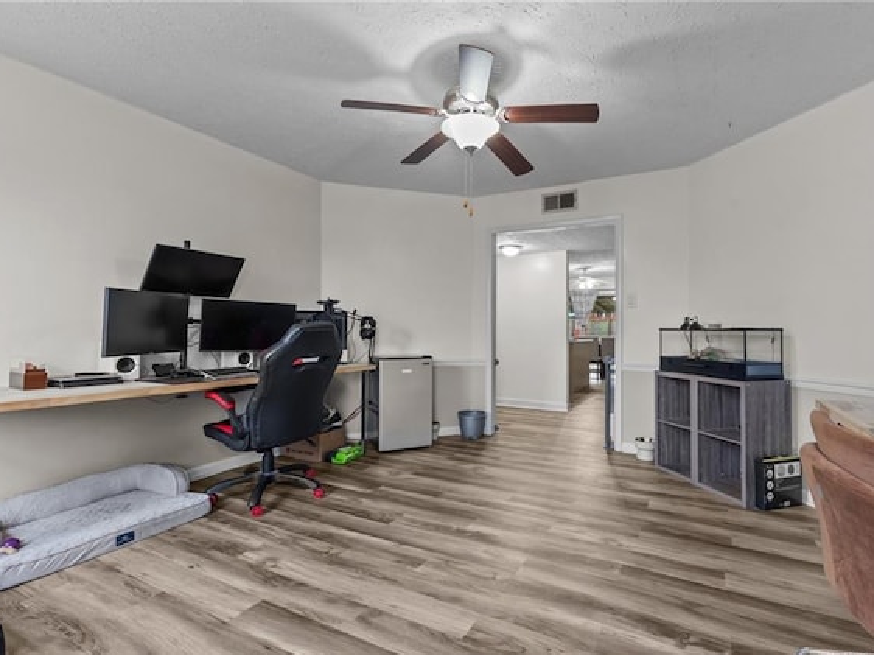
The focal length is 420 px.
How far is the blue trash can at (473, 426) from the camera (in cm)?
437.5
